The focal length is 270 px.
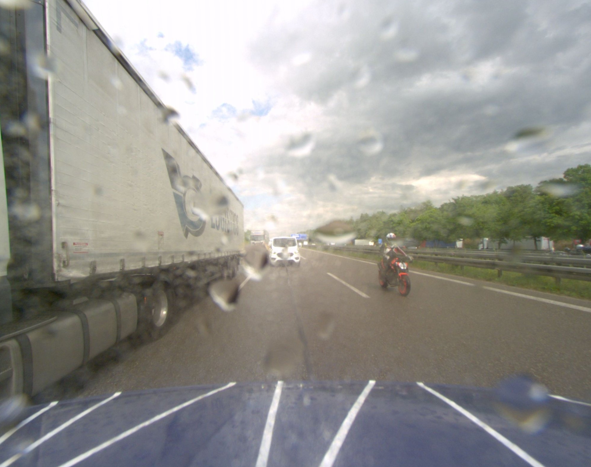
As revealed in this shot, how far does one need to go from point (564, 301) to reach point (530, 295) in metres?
0.80

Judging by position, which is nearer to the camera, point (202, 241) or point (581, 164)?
point (202, 241)

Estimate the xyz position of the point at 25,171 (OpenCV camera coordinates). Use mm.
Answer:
(-2239, -511, 2138)

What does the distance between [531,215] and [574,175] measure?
6501 mm

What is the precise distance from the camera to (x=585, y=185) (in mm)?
37396

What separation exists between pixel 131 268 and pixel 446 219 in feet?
221

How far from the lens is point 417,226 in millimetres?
70185

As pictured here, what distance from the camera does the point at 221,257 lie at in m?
8.96

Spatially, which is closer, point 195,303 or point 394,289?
point 195,303

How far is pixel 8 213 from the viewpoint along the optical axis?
1988mm

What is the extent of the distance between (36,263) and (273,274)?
12.0 meters

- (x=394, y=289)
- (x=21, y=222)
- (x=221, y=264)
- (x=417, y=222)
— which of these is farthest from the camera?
(x=417, y=222)

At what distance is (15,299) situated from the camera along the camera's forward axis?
6.70 feet

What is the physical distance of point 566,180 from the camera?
128ft

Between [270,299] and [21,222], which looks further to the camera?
[270,299]

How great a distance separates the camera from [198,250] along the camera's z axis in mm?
6519

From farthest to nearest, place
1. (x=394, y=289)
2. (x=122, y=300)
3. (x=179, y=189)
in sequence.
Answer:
1. (x=394, y=289)
2. (x=179, y=189)
3. (x=122, y=300)

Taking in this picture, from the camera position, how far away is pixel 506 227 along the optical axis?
5386cm

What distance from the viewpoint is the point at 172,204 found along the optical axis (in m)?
5.02

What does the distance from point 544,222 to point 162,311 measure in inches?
1870

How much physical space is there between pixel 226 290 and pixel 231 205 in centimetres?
379

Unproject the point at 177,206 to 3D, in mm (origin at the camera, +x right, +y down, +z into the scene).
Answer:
(-2334, -528, 5223)

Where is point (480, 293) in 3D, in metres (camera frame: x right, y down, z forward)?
(5.35, 1.76, 8.15)
